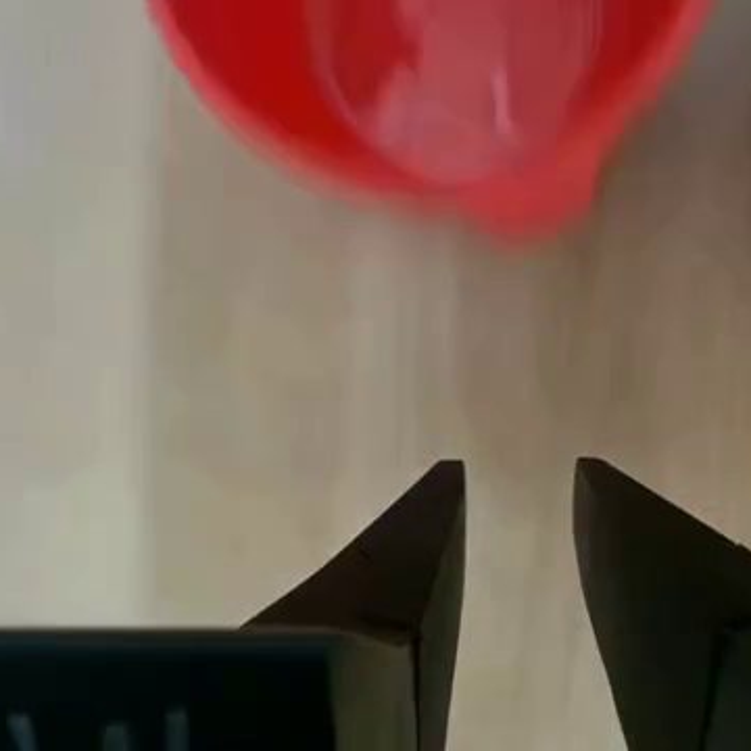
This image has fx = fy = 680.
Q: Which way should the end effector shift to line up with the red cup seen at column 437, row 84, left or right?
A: left
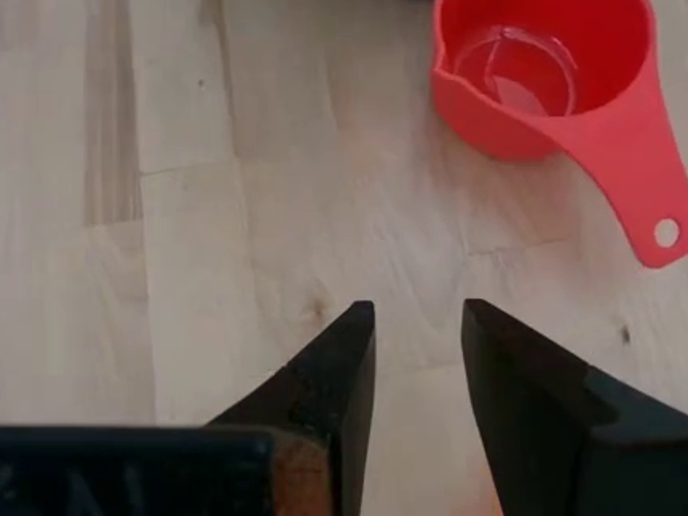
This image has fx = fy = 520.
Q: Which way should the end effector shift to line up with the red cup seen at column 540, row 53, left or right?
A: right
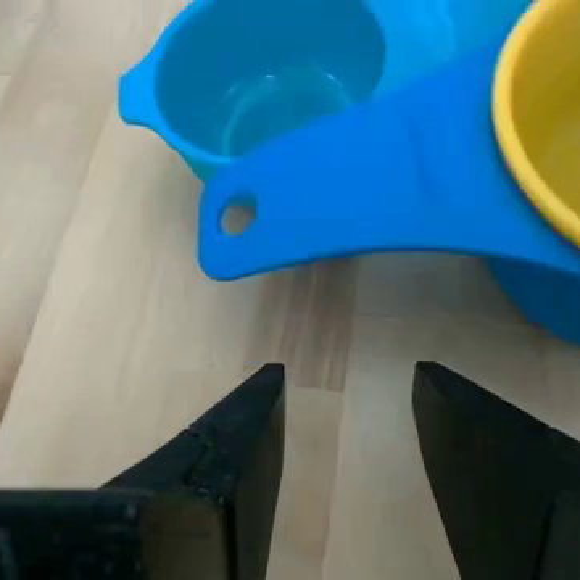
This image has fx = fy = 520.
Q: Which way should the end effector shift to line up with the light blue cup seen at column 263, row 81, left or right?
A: left
